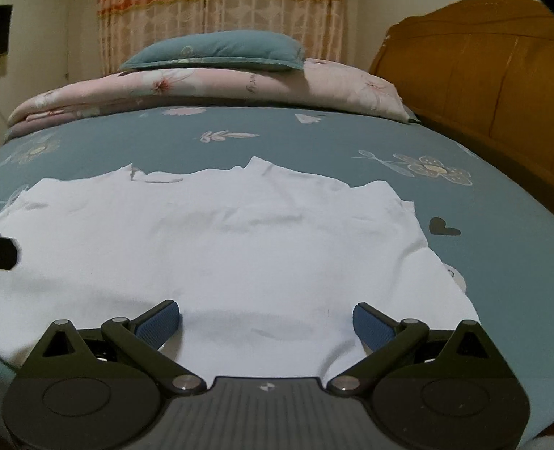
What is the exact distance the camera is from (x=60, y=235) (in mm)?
188

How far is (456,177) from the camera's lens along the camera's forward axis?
407 millimetres

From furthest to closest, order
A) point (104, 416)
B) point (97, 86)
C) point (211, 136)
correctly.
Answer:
point (97, 86)
point (211, 136)
point (104, 416)

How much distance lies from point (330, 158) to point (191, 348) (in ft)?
1.173

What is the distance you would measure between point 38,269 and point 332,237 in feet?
0.788

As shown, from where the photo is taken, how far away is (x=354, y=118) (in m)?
0.786

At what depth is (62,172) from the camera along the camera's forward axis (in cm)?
34.8

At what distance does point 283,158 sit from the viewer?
39.5cm

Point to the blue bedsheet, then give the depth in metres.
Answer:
(493,254), 0.213 metres

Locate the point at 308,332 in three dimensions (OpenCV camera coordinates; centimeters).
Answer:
(1.7, 5.6, 13.3)

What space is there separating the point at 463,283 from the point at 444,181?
26.5 cm

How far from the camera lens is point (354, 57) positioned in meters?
2.154

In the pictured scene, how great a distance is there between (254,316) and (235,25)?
8.402 ft

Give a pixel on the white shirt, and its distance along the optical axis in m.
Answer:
[218,254], 0.184 m

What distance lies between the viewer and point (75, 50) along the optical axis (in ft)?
5.470

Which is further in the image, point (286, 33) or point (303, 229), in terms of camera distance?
point (286, 33)

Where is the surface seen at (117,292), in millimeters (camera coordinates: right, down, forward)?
(-99, 41, 144)

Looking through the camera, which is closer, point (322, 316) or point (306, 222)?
point (322, 316)

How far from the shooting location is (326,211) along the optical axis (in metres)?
0.238
